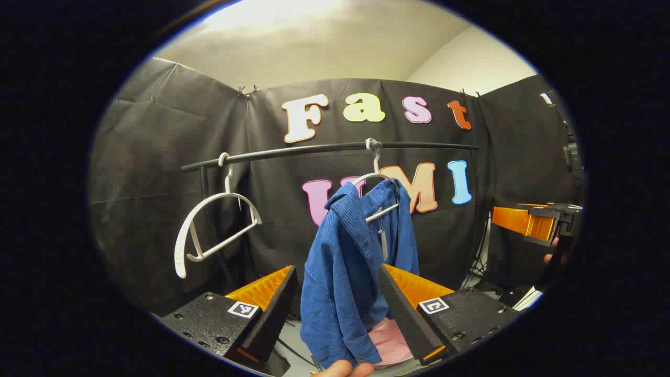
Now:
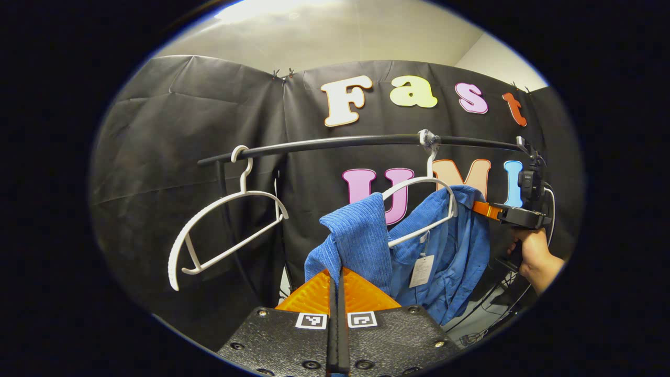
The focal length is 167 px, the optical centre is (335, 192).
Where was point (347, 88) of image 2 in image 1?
[306, 106]
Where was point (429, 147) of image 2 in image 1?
[374, 151]
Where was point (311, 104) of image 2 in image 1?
[272, 122]
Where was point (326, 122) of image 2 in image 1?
[286, 139]
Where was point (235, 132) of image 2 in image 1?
[204, 146]
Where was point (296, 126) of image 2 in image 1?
[257, 143]
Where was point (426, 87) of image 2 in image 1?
[376, 102]
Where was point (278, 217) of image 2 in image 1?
[253, 221]
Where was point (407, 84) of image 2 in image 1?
[359, 100]
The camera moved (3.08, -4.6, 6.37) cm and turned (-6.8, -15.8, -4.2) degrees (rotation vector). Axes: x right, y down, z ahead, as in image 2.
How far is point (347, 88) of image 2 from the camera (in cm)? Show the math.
Same point in image 1: (306, 106)
Lens distortion: too large to triangulate
Estimated depth ≈ 66.4 cm
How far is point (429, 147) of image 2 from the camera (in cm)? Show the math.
Same point in image 1: (374, 151)
Lens distortion: too large to triangulate
Estimated depth ≈ 23.1 cm
